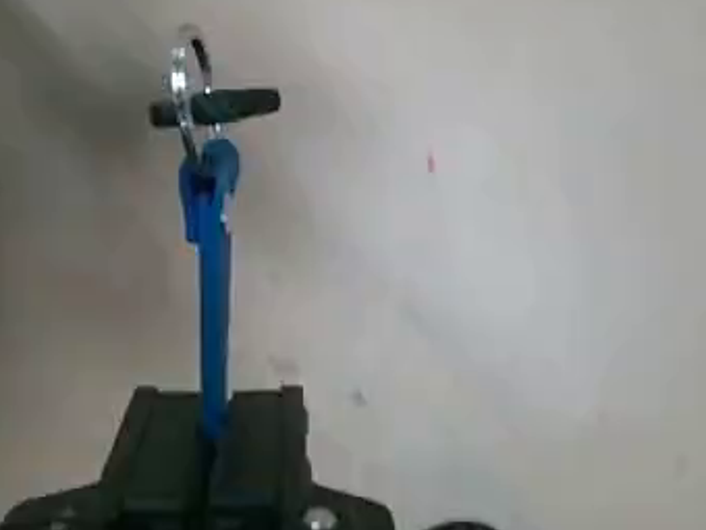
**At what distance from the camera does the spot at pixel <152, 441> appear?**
Approximately 5.0 in

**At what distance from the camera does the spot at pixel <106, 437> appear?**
Approximately 13.4 in

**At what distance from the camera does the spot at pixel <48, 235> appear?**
Approximately 12.7 in

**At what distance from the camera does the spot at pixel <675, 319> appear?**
Approximately 13.7 in

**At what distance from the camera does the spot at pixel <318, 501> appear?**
Approximately 4.4 in

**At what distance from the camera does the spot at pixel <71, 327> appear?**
Approximately 13.0 in

